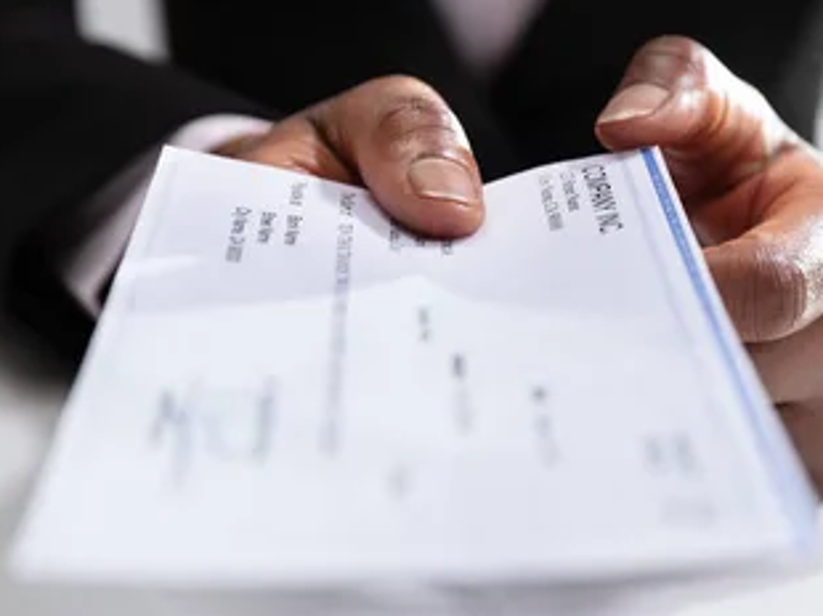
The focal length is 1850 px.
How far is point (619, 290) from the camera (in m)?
0.255
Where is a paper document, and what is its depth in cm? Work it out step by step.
Pixel: (415, 396)
Edge pixels: (73, 396), (757, 388)
Span in pixels = sqrt((757 - 73)**2 + (396 - 388)**2) = 684 px
Actual span ~ 8.5 cm
Depth = focal length * actual span / span in pixels = 1850 * 8.5 / 684 = 23.0 cm
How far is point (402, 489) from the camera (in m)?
0.215
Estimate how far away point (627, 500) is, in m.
0.212
